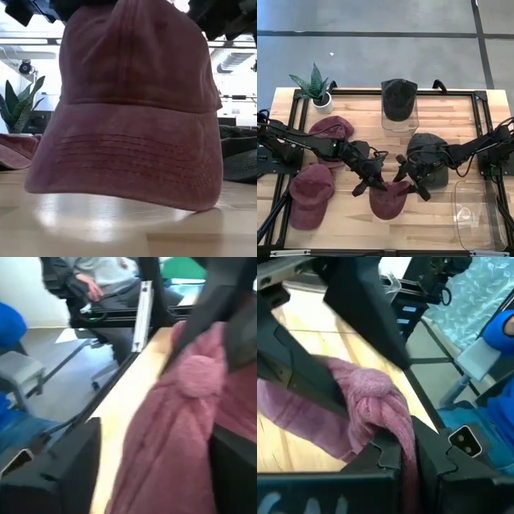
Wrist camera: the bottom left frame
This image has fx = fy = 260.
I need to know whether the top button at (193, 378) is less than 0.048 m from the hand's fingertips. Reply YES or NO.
YES

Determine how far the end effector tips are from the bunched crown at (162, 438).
roughly 0.8 in

